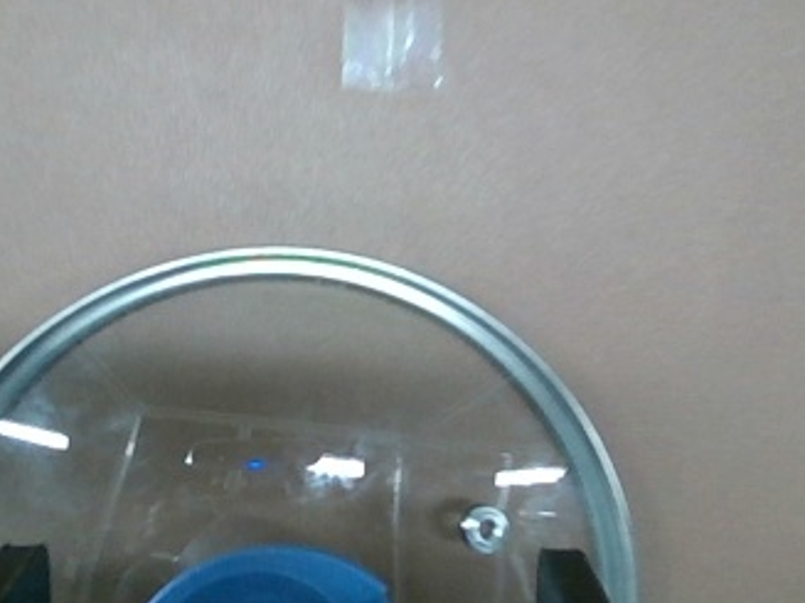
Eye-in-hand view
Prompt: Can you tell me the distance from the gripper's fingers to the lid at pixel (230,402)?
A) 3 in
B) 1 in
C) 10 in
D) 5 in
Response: A)

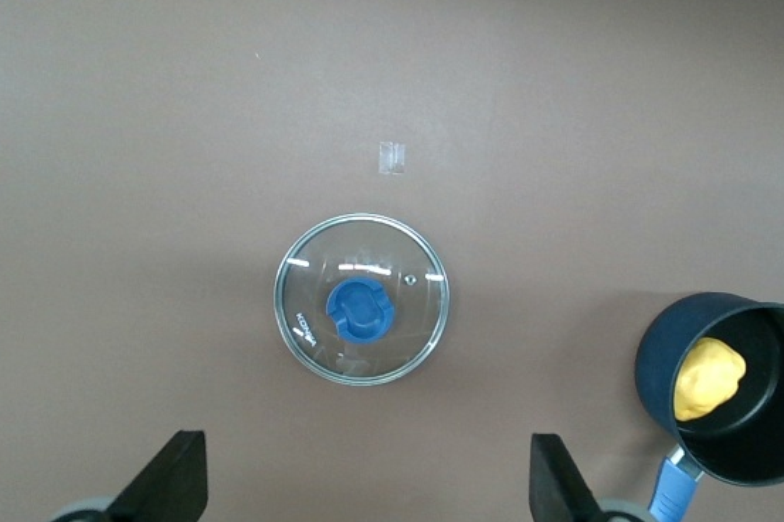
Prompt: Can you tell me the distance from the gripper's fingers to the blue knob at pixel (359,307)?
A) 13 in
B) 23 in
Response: A)

